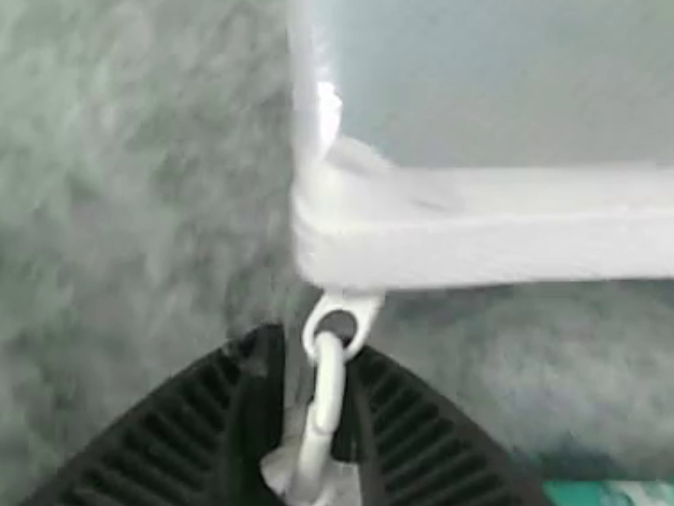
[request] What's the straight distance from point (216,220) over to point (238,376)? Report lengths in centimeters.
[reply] 3.5
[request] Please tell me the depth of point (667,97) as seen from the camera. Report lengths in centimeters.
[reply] 12.6
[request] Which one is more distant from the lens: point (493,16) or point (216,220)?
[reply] point (216,220)
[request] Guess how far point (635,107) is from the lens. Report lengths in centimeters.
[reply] 12.7
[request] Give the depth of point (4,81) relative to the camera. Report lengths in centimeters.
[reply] 14.1
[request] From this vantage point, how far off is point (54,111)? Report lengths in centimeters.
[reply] 14.2
